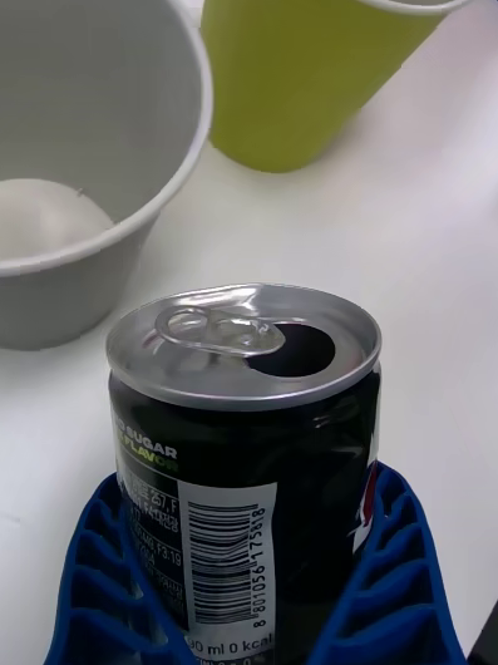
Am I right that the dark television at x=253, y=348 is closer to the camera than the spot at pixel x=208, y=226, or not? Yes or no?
not in the image
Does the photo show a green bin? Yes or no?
yes
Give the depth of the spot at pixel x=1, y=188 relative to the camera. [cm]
42.0 centimetres
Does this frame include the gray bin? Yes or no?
yes
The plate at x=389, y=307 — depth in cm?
no plate visible
